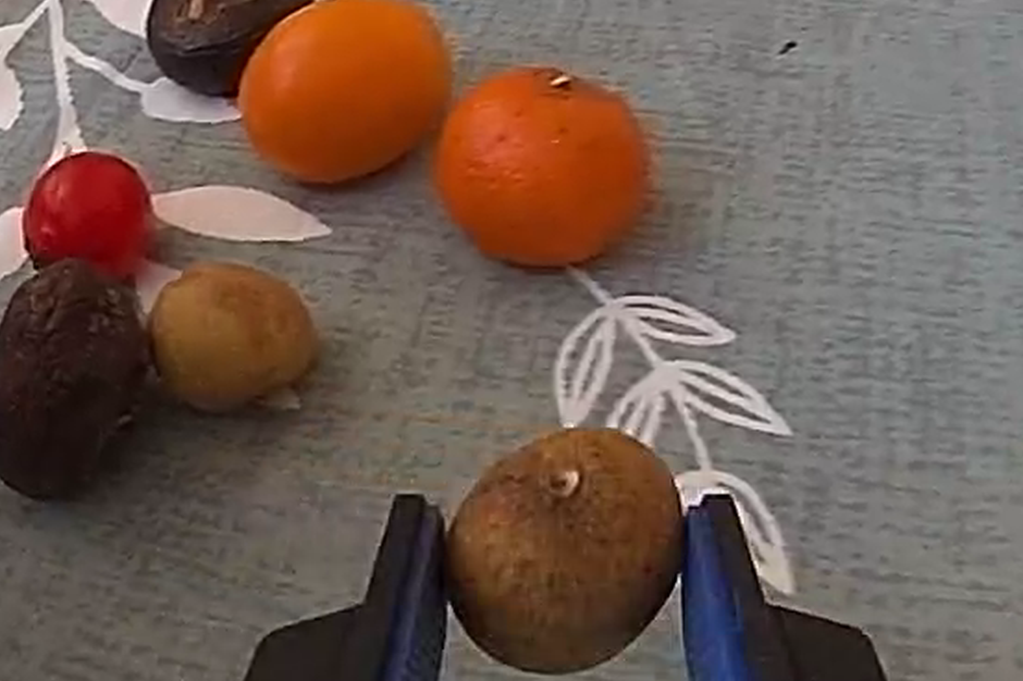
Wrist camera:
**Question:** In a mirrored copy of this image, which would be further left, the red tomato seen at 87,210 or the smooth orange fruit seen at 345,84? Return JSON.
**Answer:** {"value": "the smooth orange fruit"}

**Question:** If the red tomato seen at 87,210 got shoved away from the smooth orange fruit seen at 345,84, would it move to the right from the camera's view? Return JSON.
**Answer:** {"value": "no"}

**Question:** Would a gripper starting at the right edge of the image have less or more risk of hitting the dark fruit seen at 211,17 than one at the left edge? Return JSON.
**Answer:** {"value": "less"}

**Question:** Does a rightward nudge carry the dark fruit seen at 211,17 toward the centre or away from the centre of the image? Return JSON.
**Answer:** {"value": "toward the centre"}

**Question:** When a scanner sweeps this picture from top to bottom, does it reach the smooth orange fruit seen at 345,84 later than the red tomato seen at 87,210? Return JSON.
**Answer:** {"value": "no"}

